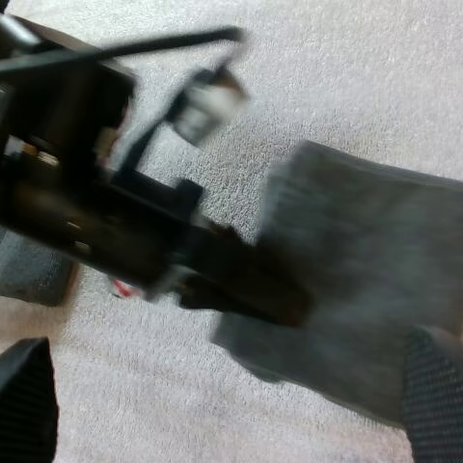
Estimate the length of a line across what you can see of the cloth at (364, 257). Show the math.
Actual span ≈ 16.9 cm
Endpoints: (317, 391), (396, 168)
Span in pixels = √((396 - 317)² + (391 - 168)²) = 237 px
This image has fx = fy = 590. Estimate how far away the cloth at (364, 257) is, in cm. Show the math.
Distance = focal length · actual span / span in pixels = 590 · 16.9 / 237 = 42.1 cm
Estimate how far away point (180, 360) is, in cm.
46.1
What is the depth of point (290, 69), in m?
0.510
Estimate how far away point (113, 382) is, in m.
0.487
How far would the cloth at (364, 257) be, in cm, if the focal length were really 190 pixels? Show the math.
Distance = focal length · actual span / span in pixels = 190 · 16.9 / 237 = 13.5 cm
